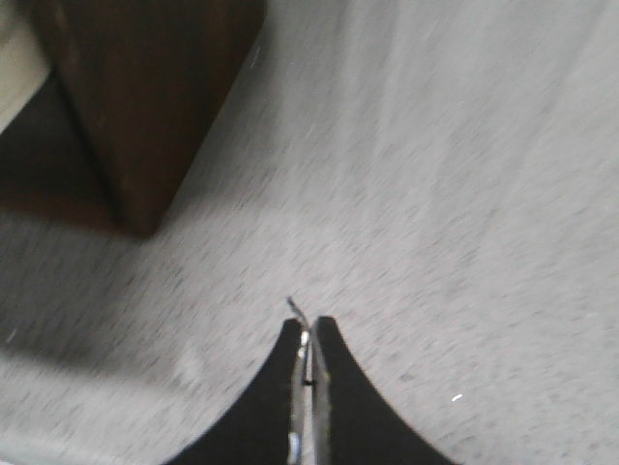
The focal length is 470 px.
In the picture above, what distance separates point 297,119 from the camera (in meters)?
0.37

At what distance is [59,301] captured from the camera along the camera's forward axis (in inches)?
10.47

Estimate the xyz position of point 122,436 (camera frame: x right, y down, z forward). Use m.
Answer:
(-0.090, 0.100, 0.225)

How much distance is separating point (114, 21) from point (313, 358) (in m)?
0.18

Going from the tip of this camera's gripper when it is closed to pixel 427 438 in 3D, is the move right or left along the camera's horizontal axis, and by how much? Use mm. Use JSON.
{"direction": "right", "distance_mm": 54}

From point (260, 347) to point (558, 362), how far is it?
0.16 metres

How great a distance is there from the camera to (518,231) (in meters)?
0.30

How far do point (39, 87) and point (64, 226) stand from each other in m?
0.12

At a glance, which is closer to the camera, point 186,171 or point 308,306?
point 308,306

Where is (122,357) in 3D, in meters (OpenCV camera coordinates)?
(-0.099, 0.070, 0.247)

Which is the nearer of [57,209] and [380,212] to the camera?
[57,209]

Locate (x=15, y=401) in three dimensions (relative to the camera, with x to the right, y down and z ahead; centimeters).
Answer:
(-14.5, 8.7, 23.3)

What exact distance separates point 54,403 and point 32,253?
96 mm

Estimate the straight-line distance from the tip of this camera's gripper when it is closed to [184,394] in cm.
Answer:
14.6

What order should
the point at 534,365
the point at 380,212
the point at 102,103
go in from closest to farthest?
1. the point at 102,103
2. the point at 534,365
3. the point at 380,212

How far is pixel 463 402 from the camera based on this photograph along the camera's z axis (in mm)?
238

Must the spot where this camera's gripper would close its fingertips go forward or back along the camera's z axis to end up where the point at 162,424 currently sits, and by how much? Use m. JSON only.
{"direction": "forward", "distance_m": 0.111}

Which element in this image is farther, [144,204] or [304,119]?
[304,119]

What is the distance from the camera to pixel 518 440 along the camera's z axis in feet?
0.75

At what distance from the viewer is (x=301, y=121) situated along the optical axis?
0.37m

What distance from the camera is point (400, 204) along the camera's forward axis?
1.037 ft

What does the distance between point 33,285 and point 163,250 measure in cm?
7.3

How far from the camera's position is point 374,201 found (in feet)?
1.04

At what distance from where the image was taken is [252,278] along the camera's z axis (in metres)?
0.28

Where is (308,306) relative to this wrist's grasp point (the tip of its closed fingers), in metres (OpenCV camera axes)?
(-0.004, 0.016, 0.151)

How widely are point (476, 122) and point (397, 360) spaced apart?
0.685 ft

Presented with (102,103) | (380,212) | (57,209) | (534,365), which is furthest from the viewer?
(380,212)
